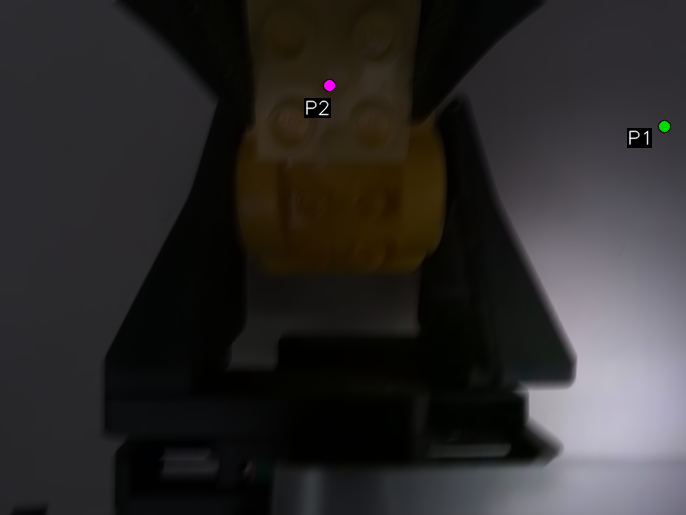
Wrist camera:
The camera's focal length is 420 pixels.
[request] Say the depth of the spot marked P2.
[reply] The spot marked P2 sits about 0.083 m away.
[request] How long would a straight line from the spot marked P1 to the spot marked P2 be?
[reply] About 0.113 m, straight-line.
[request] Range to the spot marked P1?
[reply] 0.128 m.
